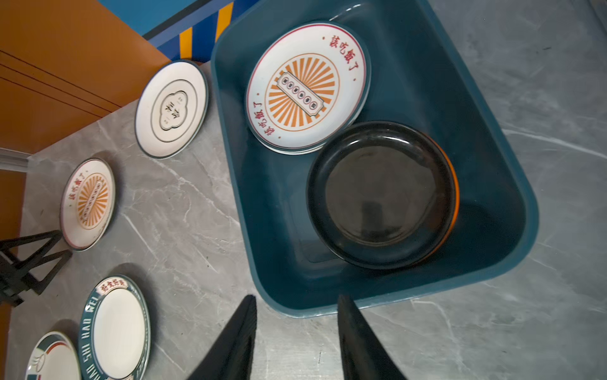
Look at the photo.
In the image, the sideways direction toward the white sunburst plate at (308, 83) for the gripper is right.
In the photo, the white sunburst plate at (308, 83) appears, relative to the dark teal plastic bin at (424, 94), more to the left.
